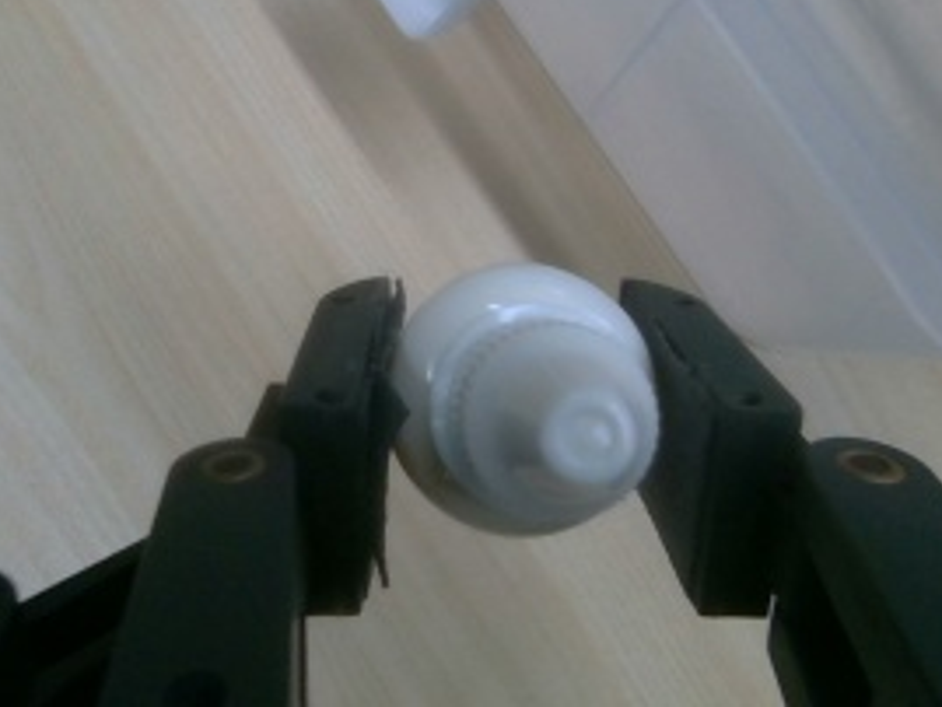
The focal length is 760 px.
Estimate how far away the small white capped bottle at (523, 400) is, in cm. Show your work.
Physical size ≈ 2.7 cm
Edges: (402, 406), (654, 394)
Apparent size = √((654 - 402)² + (406 - 394)²) = 252 px
Distance from the camera = focal length × physical size / apparent size = 760 × 2.7 / 252 = 8.1 cm
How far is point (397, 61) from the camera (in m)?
0.212
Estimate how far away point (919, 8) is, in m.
0.220
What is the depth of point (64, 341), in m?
0.205
